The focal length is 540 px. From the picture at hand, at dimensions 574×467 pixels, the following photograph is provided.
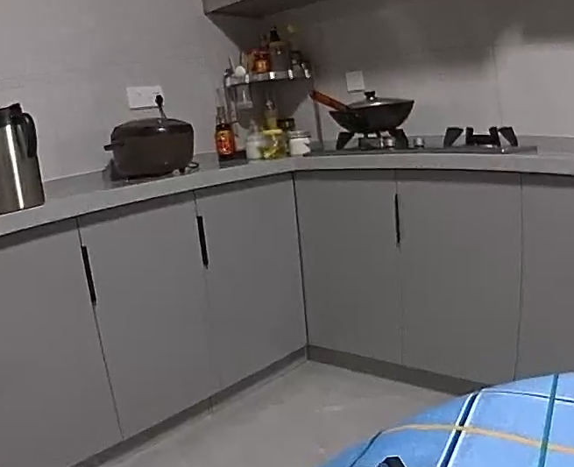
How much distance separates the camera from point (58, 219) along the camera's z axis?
123.3cm

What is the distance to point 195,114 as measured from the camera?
230.1cm

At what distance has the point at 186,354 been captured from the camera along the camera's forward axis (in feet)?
5.20

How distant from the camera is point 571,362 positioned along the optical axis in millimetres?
1378

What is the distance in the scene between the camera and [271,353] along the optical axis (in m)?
1.88

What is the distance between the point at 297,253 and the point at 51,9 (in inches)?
51.23

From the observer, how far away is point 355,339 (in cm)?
188.8

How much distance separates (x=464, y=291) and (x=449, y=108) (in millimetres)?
829

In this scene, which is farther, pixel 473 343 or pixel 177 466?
pixel 473 343

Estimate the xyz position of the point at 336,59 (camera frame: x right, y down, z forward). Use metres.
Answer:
(0.229, -0.787, 2.347)

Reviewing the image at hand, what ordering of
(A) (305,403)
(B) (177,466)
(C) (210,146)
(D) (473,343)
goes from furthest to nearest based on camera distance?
(C) (210,146) → (A) (305,403) → (D) (473,343) → (B) (177,466)

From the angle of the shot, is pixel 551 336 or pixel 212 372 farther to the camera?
pixel 212 372

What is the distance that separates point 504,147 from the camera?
63.09 inches

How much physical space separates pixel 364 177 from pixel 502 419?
1338 millimetres

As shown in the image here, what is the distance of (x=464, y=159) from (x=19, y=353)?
1.29m

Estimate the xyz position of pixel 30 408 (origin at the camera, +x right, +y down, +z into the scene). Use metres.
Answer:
(-0.642, 0.423, 1.194)

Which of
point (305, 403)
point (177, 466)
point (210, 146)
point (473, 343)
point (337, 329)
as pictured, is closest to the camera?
point (177, 466)

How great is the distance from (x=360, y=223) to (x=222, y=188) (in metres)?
0.46

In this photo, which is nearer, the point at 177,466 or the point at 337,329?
the point at 177,466

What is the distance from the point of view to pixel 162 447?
151.3 cm

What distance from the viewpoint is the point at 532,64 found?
180.8 cm

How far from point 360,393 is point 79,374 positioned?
932mm

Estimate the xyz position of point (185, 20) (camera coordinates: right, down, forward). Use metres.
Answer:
(-0.418, -0.954, 2.240)
